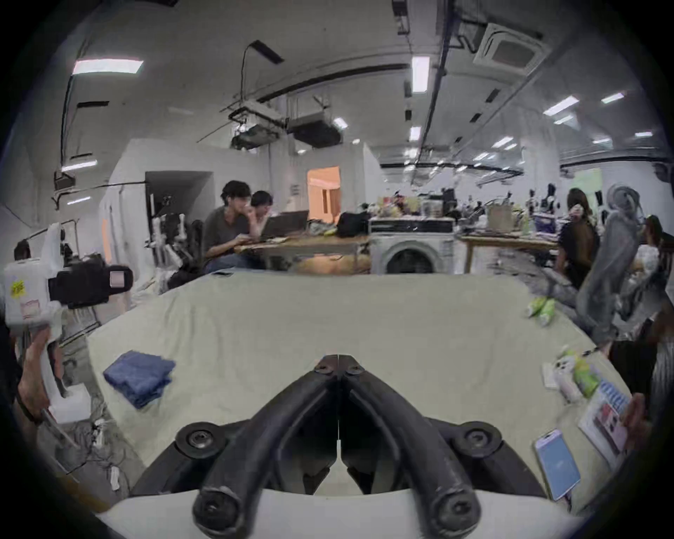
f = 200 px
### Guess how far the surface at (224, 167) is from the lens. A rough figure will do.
~435 cm

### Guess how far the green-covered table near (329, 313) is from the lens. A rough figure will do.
~69 cm

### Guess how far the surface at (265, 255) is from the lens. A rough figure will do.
~166 cm

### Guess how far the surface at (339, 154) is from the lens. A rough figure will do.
~563 cm

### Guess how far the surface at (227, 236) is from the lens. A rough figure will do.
~149 cm

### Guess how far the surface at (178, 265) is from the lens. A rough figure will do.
~238 cm

